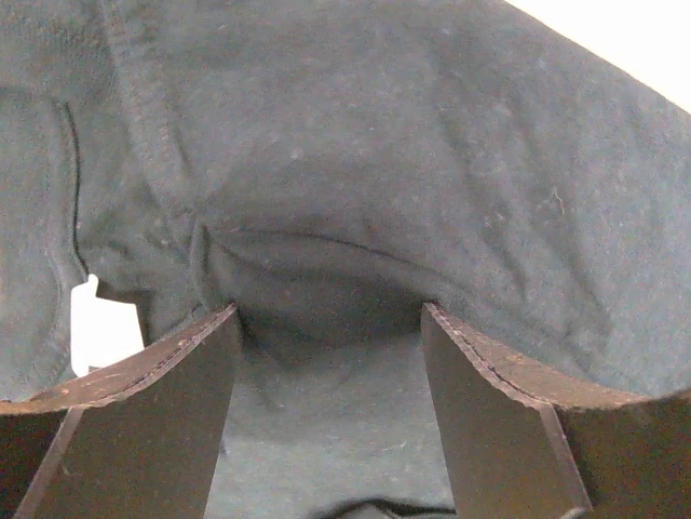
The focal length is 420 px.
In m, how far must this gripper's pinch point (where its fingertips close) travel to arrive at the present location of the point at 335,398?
0.035

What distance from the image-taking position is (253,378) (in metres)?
0.156

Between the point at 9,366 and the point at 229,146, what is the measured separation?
11.0cm

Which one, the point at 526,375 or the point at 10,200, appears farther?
the point at 10,200

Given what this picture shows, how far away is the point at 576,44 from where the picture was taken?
0.127m

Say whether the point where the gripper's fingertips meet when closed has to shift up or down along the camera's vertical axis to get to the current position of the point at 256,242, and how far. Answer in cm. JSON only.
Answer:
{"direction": "up", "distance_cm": 2.3}

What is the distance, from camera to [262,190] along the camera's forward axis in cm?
13.0

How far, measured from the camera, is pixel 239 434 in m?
0.160

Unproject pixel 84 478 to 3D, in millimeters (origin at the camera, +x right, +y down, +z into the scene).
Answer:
(-39, 32, 62)

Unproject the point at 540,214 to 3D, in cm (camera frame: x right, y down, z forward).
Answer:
(6.5, -1.7, 14.3)

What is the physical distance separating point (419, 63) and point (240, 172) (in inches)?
2.51

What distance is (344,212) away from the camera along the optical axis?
13.3 centimetres

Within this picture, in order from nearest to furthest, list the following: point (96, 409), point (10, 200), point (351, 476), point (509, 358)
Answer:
point (96, 409) → point (509, 358) → point (10, 200) → point (351, 476)

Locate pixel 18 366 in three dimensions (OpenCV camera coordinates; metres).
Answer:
(-0.116, 0.035, 0.146)

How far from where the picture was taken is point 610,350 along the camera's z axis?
15.5 cm

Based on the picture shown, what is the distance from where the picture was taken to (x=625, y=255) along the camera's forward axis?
0.485 ft

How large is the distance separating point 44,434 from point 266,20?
0.117 m

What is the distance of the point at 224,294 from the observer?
0.142 metres

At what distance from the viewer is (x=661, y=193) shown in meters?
0.142

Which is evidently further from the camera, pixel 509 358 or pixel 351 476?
pixel 351 476

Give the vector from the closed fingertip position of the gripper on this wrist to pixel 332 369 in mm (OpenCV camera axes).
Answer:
(0, 22, 7)

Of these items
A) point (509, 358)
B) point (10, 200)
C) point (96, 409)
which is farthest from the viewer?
point (10, 200)

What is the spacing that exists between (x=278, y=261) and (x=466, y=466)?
0.260 ft

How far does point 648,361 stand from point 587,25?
12.1cm

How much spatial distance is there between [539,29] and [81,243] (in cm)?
16.0

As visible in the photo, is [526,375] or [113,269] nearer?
[526,375]

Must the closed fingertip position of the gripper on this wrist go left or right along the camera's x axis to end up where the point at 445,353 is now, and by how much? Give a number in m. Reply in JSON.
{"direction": "right", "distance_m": 0.033}
